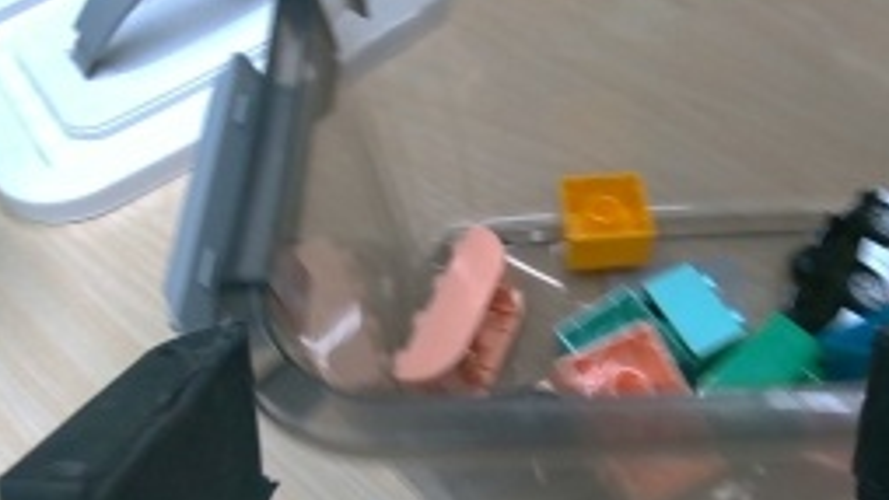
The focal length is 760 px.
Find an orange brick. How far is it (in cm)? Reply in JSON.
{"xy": [607, 218], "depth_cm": 29.1}
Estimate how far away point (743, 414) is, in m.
0.14
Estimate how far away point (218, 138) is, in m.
0.20
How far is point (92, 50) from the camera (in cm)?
35.7
